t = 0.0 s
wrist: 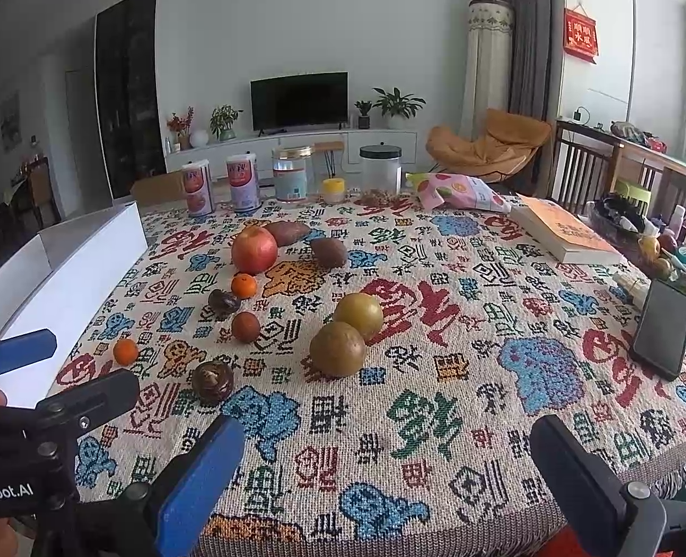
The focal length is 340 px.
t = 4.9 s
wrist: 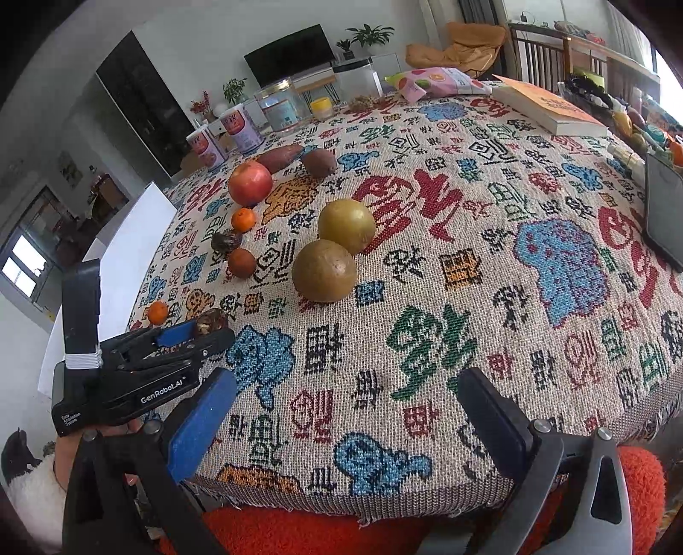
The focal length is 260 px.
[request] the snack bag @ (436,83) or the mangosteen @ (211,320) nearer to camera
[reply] The mangosteen.
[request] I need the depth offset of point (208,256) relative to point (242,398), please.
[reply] 5.3 inches.
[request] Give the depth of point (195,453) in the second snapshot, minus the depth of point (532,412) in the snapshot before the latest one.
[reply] -6.7 inches.
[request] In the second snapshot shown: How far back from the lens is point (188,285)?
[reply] 11.9 inches.
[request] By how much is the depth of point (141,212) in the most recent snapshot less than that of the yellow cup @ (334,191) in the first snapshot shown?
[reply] 11.8 inches.
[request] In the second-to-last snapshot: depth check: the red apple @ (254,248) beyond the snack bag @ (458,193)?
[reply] No.
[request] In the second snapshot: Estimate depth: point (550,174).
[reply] 8.1 inches.
